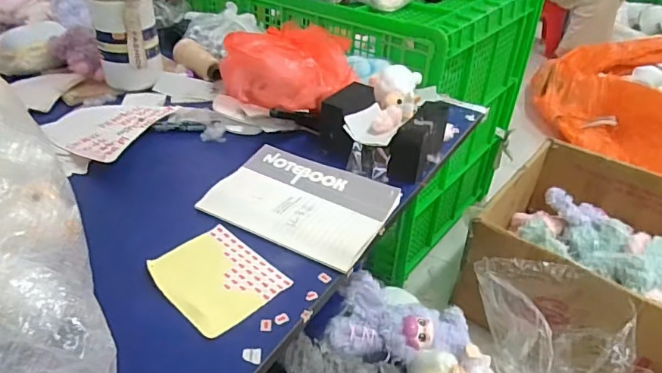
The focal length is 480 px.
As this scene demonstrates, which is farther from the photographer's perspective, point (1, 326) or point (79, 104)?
point (79, 104)

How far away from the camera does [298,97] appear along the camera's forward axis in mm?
720

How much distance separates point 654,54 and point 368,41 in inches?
69.27

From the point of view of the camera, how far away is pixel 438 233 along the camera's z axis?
1278 millimetres

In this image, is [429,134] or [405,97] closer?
[429,134]

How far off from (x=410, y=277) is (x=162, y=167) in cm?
80.5

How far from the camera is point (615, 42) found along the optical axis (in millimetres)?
2114

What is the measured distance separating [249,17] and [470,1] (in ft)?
1.519

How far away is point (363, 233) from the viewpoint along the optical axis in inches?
20.63

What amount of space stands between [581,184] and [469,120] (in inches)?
25.80

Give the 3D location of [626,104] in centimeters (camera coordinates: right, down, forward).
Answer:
(109.9, -30.5, 177.2)

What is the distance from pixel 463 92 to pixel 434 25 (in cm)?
18.6

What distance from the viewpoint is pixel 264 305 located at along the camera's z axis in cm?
45.0

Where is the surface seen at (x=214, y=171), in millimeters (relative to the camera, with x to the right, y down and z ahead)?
(-151, -19, 621)

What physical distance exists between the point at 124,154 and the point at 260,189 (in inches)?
7.75

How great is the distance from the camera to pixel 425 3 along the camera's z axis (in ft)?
3.322

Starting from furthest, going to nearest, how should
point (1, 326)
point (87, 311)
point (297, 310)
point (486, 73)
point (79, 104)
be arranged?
point (486, 73) → point (79, 104) → point (297, 310) → point (87, 311) → point (1, 326)

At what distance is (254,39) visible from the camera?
27.13 inches

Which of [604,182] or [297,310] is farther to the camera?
[604,182]

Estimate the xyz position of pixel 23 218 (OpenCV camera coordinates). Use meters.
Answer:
(-0.249, 0.026, 0.385)

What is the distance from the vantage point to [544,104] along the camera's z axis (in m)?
1.904

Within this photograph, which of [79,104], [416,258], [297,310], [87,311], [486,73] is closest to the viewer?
[87,311]

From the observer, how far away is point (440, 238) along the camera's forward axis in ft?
4.223
